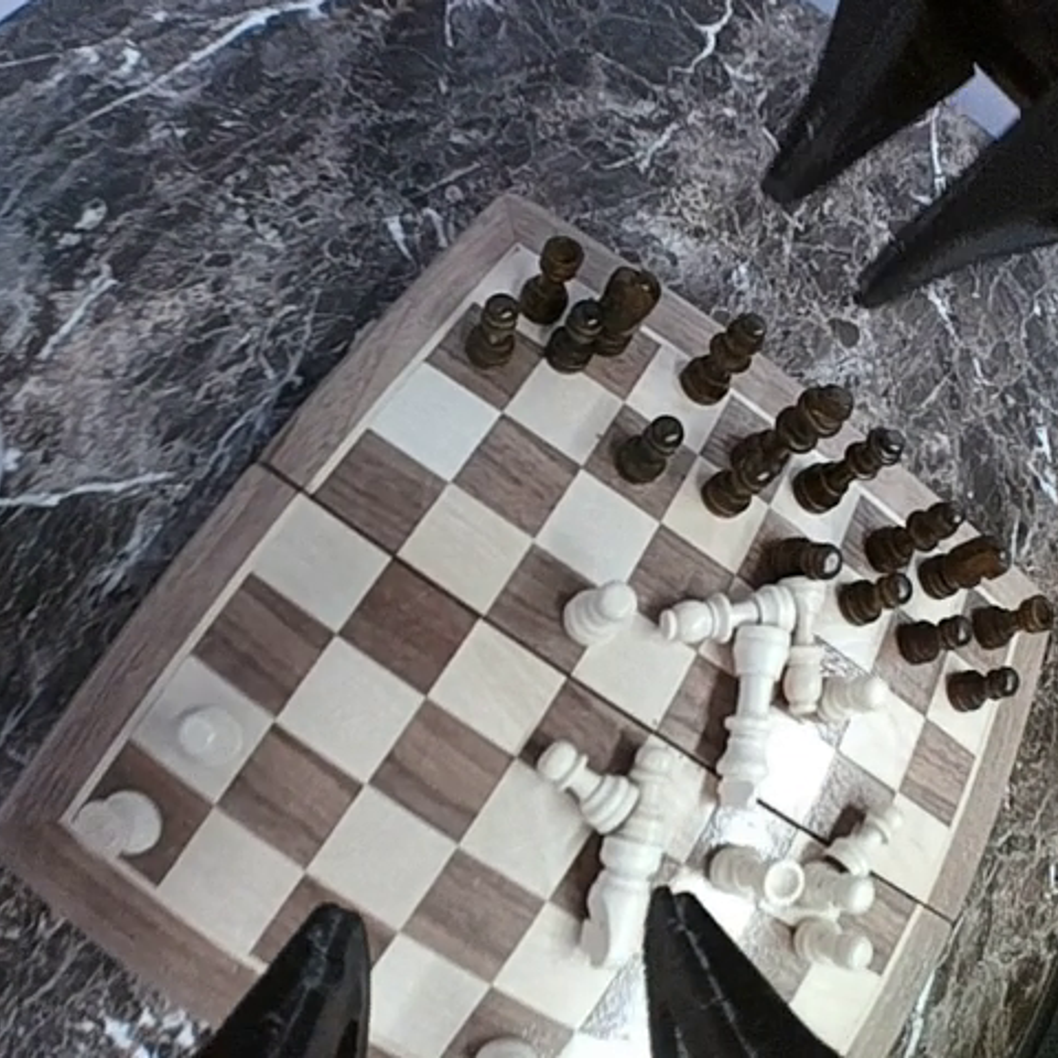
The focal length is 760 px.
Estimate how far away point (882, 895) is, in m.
0.21
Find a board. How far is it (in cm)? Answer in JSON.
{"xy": [364, 605], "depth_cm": 21.2}
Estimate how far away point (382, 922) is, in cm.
18.7
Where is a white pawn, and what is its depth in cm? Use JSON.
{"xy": [600, 611], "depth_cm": 21.2}
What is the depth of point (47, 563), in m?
0.22
